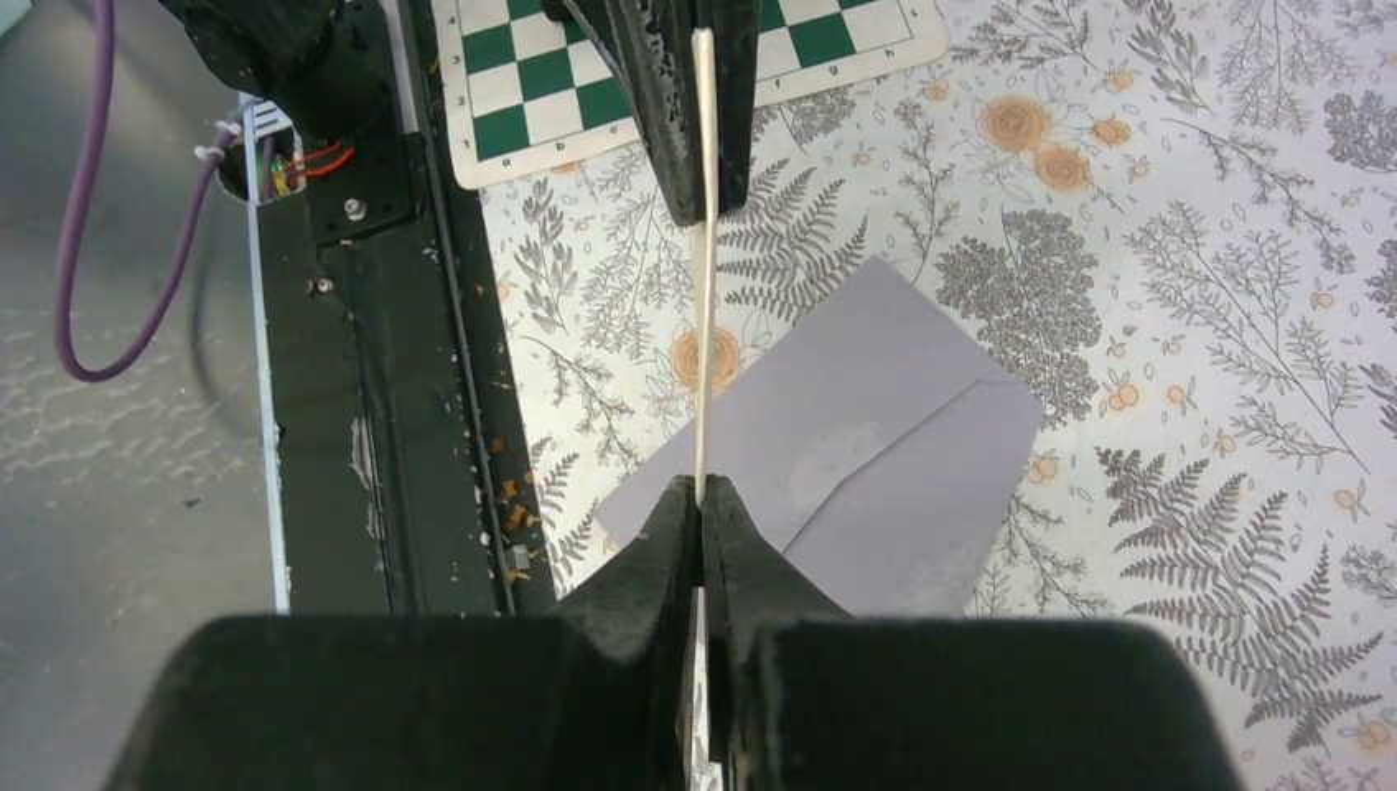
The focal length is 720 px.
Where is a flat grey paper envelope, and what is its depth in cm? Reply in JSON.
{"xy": [890, 445], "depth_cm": 38.4}
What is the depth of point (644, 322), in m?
0.425
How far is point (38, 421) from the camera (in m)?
0.461
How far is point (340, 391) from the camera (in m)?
0.435
